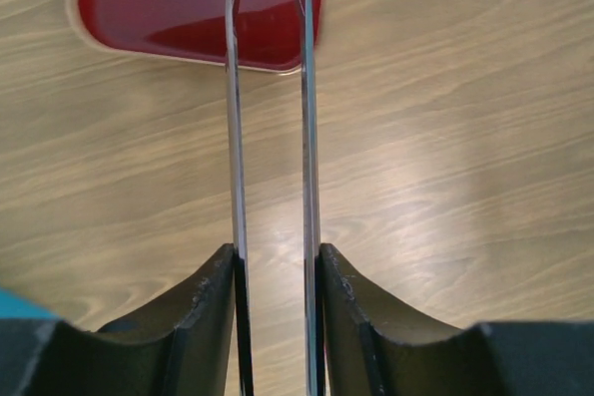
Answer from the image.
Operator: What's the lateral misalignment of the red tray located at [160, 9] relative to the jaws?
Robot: Close to 0.082 meters left.
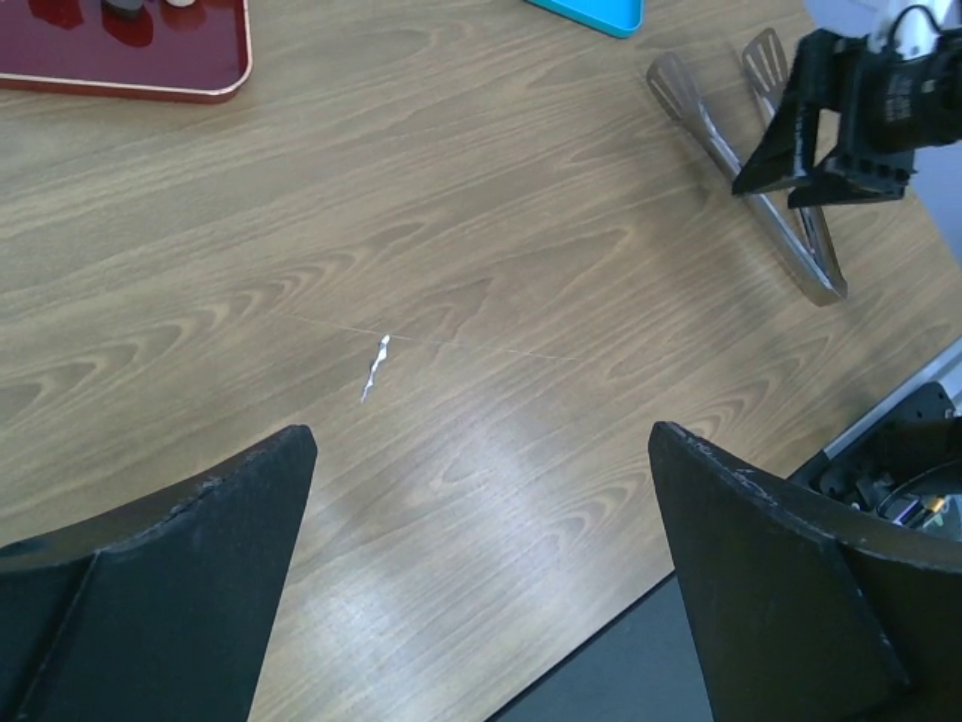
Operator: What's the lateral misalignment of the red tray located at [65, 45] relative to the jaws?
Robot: Close to 0.261 meters left.
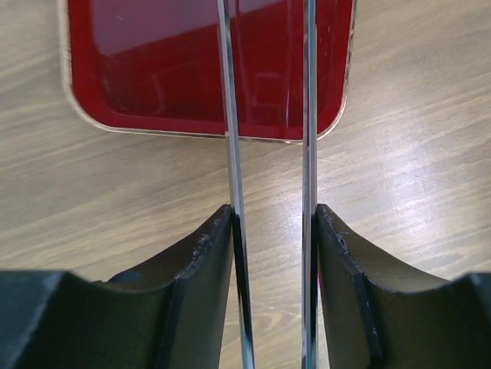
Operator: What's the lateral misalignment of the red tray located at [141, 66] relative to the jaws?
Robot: Close to 0.084 meters left.
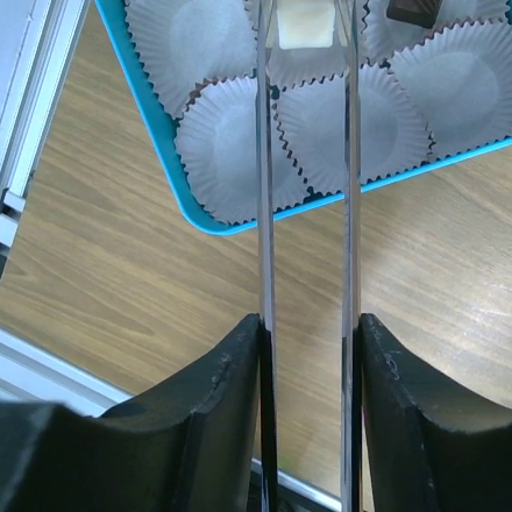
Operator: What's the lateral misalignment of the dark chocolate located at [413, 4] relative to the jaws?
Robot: Close to 0.052 meters right.
